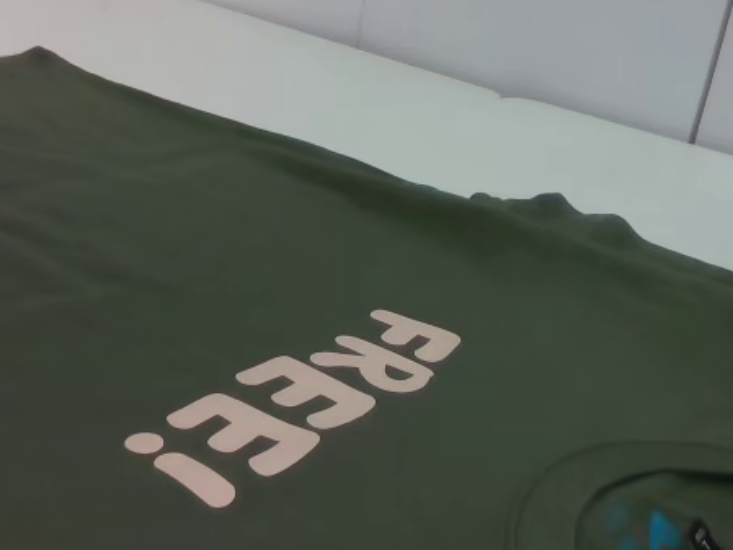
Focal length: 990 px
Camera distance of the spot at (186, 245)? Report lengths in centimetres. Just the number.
51.9

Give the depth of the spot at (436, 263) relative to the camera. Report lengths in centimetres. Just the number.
54.4

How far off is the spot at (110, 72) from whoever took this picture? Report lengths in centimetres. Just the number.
83.4

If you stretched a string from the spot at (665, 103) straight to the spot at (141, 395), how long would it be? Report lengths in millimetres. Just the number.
662

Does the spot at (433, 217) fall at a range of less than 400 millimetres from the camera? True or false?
false

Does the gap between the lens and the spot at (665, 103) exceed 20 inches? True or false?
true

